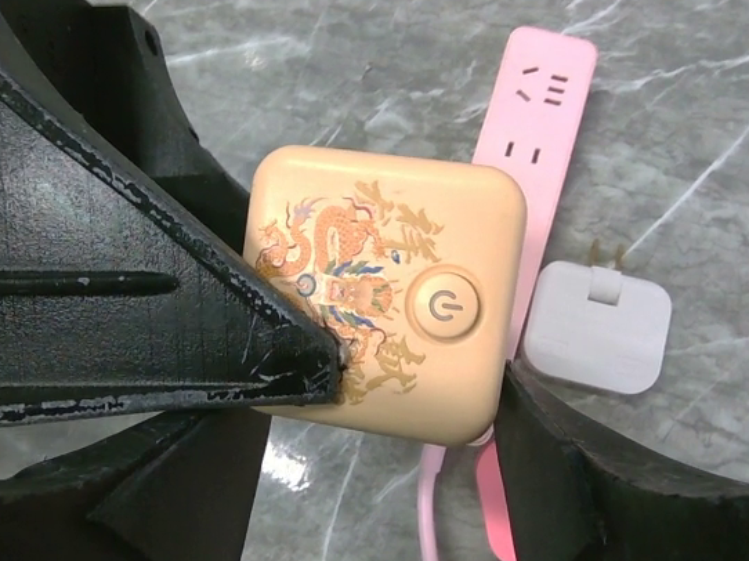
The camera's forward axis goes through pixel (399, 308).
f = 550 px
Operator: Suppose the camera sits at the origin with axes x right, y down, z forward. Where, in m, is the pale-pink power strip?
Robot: (0.072, -0.116, 0.262)
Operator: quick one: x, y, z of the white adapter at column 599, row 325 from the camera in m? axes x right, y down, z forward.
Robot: (0.094, 0.008, 0.255)
